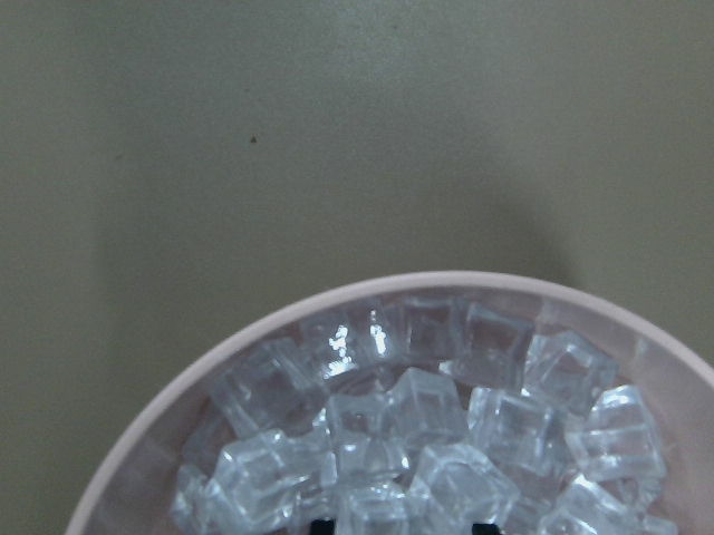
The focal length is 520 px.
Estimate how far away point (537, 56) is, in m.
0.217
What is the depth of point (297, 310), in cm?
21.6
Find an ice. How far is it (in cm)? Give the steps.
Location: (569, 372)
Edge pixels: (527, 353), (607, 388)
Span in the image = sqrt((607 - 527)^2 + (388 - 353)^2) = 87 px
Actual span: about 2.9 cm
Depth = focal length * actual span / span in the image = 520 * 2.9 / 87 = 17.3 cm
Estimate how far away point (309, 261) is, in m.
0.218
